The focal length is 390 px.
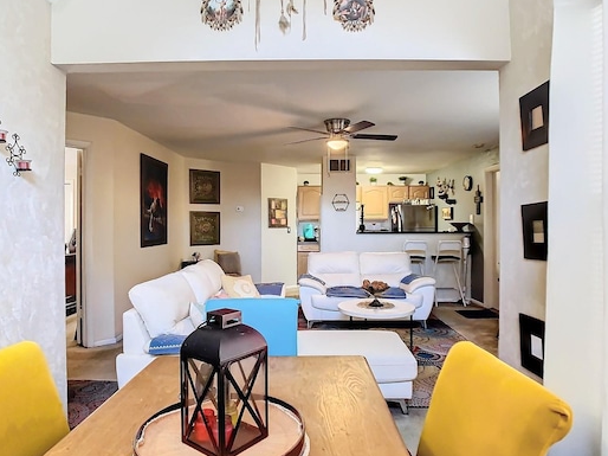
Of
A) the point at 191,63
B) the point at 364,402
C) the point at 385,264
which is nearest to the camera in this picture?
the point at 364,402

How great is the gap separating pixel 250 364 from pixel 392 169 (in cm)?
795

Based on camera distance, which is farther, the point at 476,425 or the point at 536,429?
the point at 476,425

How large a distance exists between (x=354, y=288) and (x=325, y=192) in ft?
6.59

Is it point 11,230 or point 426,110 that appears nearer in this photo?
point 11,230

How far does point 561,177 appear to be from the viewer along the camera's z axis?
4.58 feet

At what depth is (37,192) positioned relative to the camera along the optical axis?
2123 millimetres

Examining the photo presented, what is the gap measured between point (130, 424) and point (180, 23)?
196 centimetres

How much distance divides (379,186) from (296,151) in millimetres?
3345

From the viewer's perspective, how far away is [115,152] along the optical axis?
4277 mm

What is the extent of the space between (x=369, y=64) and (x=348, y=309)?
236 cm

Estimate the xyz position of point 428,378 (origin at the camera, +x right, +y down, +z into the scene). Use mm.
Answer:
(1014, 1220, 3121)

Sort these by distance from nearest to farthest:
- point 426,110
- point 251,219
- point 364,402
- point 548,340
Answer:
point 364,402 → point 548,340 → point 426,110 → point 251,219

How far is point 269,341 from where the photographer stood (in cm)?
193

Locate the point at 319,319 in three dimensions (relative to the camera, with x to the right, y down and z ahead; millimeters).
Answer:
(203, 1142, 4854)

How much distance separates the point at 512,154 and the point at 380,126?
114 inches

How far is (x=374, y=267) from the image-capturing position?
5.41 m

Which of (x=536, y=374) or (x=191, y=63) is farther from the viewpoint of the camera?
(x=191, y=63)

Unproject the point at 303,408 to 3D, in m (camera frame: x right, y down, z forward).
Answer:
(0.00, 0.53, 1.14)

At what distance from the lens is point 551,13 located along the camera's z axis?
1687 mm

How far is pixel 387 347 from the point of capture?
273 centimetres

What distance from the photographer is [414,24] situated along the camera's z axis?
2072mm

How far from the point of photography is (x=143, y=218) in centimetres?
490
